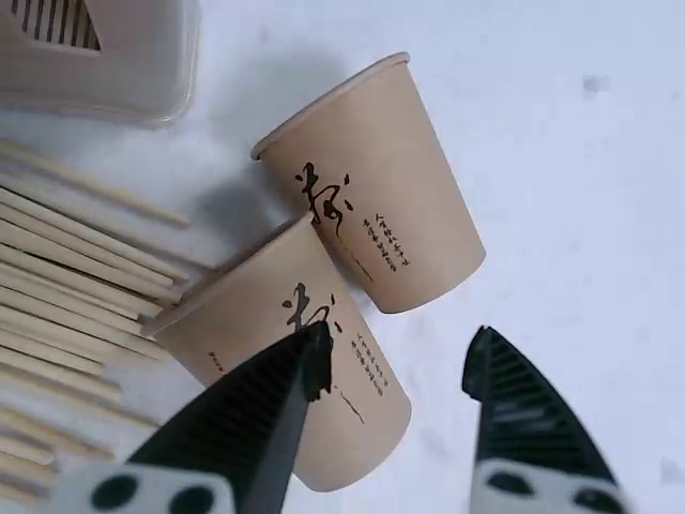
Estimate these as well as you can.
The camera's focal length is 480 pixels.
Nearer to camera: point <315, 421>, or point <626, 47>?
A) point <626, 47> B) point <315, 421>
B)
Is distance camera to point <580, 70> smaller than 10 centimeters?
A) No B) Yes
A)
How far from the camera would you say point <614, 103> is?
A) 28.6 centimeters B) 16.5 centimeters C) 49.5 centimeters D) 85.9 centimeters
A)
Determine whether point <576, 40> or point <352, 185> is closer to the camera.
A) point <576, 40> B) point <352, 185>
B)
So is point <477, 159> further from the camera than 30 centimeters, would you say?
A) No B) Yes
A)
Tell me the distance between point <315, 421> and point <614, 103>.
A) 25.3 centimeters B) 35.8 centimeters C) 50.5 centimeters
A)
